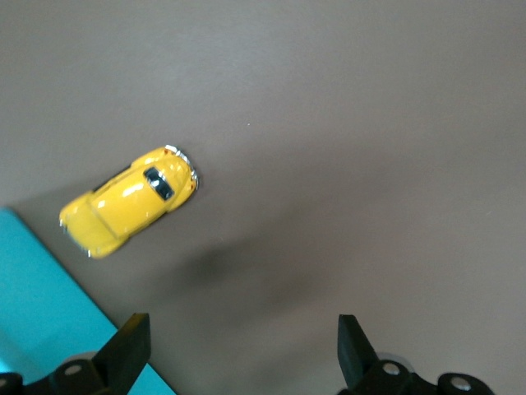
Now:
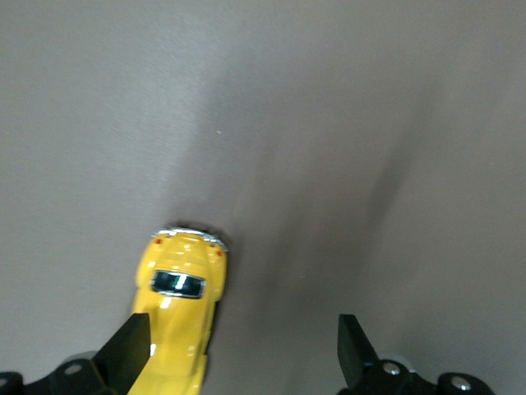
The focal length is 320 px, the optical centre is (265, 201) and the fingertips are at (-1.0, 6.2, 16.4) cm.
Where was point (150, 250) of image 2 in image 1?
[157, 152]
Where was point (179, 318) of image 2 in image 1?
[141, 201]
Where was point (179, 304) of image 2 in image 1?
[148, 194]
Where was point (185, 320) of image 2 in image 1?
[144, 206]
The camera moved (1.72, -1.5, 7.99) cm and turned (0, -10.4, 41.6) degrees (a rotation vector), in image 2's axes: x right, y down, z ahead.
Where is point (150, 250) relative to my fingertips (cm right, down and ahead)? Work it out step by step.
In image 1: (157, 152)
Lens distortion: small
With the camera's turn undone = (157, 152) rotated by (0, 10.4, -41.6) degrees = (209, 215)
Disparity in x = 209 - 150 = 59 px
Pixels from centre = 209 - 265 = -56 px
Depth = (focal length × move right - pixels from centre × move ahead) / disparity = (320 × 1.72 - (-56) × 7.99) / 59 = (550.4 - (-447.44)) / 59 = 997.84 / 59 = 16.9 cm
Right of the camera = (x - centre x) × depth / focal length = (150 - 265) × 16.9 / 320 = -6.1 cm
Down from the camera = (y - centre y) × depth / focal length = (250 - 201) × 16.9 / 320 = 2.6 cm
From the fingertips = (right, down, depth) - fingertips = (-6.1, 2.6, 16.9) - (-1.0, 6.2, 16.4) = (-5.1, -3.6, 0.5) cm
Between the fingers? no
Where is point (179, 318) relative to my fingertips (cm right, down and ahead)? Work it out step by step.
In image 1: (141, 201)
Lens distortion: small
With the camera's turn undone = (141, 201) rotated by (0, 10.4, -41.6) degrees = (229, 260)
Disparity in y = 260 - 318 = -58 px
Pixels from centre = 260 - 201 = 59 px
Depth = (focal length × move down - pixels from centre × move ahead) / disparity = (320 × (-1.5) - 59 × 7.99) / (-58) = (-480 - 471.41) / (-58) = -951.41 / (-58) = 16.4 cm
Right of the camera = (x - centre x) × depth / focal length = (179 - 265) × 16.4 / 320 = -4.4 cm
Down from the camera = (y - centre y) × depth / focal length = (318 - 201) × 16.4 / 320 = 6.0 cm
From the fingertips = (right, down, depth) - fingertips = (-4.4, 6.0, 16.4) - (-1.0, 6.2, 16.4) = (-3.4, -0.2, 0.0) cm
Between the fingers? maybe
